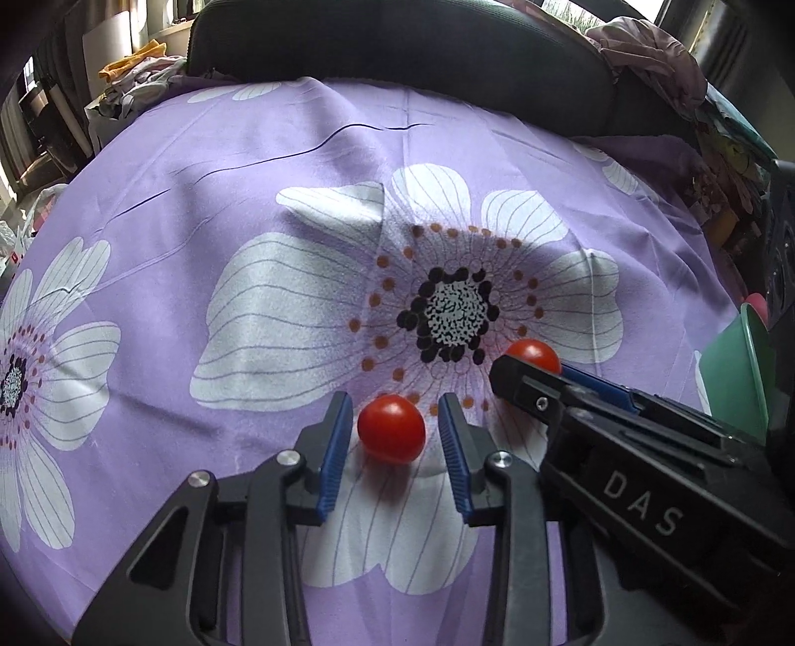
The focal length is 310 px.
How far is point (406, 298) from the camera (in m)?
0.136
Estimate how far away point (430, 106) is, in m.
0.288
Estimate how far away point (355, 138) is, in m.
0.193
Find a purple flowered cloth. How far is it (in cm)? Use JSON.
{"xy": [263, 250], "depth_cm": 12.0}
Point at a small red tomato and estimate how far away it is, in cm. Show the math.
Position in the image: (390, 425)
Endpoints: (357, 429), (425, 429)
Span in the image = 425 - 357 = 68 px
Physical span ~ 2.4 cm
Depth = focal length * physical span / span in the image = 310 * 2.4 / 68 = 10.9 cm
